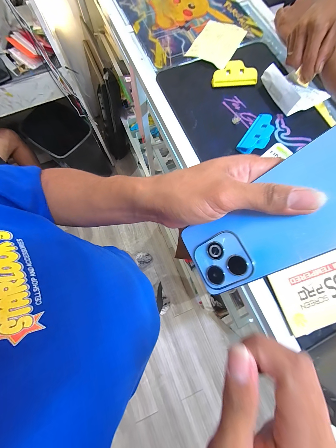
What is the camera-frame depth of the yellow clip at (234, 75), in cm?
40.0
